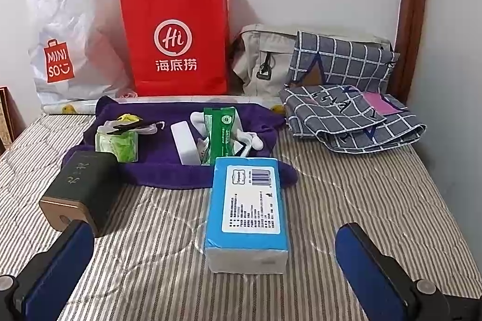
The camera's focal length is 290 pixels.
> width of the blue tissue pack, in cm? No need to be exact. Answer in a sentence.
The physical width of the blue tissue pack comes out to 9cm.
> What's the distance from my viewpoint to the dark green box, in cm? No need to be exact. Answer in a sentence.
The depth at the dark green box is 35cm.
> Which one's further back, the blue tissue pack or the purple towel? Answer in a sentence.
As for the blue tissue pack and the purple towel, the farther away is the purple towel.
